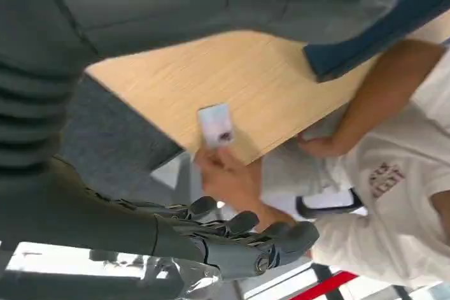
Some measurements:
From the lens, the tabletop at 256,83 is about 0.481 meters away.
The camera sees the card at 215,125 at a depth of 0.517 meters.
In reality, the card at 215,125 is 0.059 meters wide.
